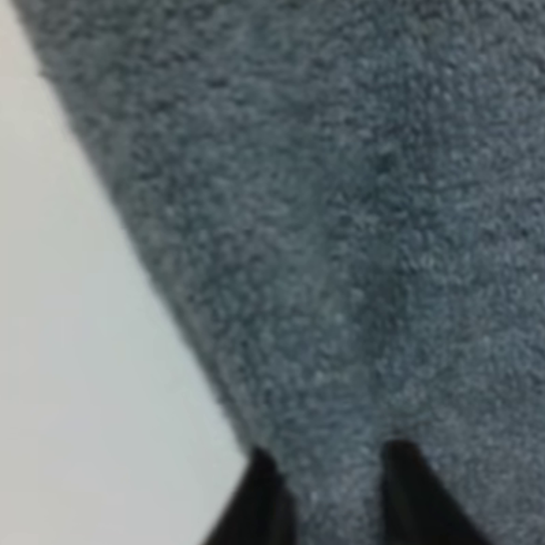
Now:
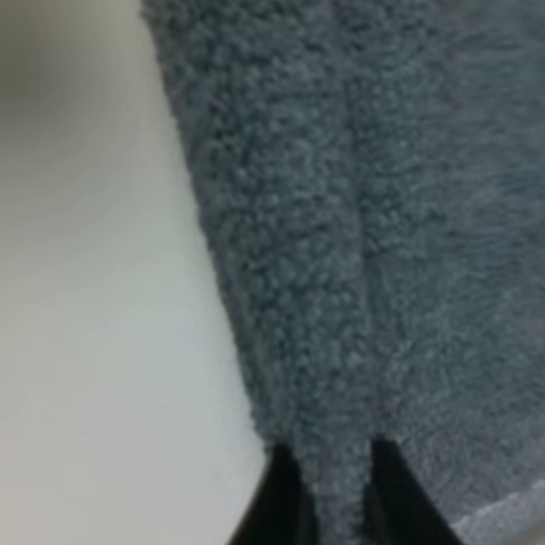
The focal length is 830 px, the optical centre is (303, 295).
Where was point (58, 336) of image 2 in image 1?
out of view
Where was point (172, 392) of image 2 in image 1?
[58, 447]
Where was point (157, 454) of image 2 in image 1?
[27, 539]
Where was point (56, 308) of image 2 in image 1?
out of view
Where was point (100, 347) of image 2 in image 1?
out of view
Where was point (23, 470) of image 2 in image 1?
out of view
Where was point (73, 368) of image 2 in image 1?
out of view
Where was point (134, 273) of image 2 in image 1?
[7, 251]
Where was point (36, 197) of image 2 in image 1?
out of view
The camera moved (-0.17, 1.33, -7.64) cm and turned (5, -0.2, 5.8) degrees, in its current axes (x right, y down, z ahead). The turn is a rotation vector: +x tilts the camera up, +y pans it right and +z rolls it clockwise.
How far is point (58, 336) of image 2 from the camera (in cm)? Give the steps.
Same point in image 1: out of view, so can't triangulate
Depth by eye ~ 19.5 cm
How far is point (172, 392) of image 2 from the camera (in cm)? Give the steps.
Same point in image 1: (58, 447)
Lens distortion: small
With the camera's turn undone = (58, 447) rotated by (-5, 0.2, -5.8) degrees = (77, 548)
Shift in y = 548 - 392 = 156 px
Pixels from centre = 548 - 295 = 253 px
Depth = (focal length * move down - pixels from centre * move ahead) / shift = (830 * 1.33 - 253 * (-7.64)) / 156 = (1103.9 - (-1932.92)) / 156 = 3036.82 / 156 = 19.5 cm
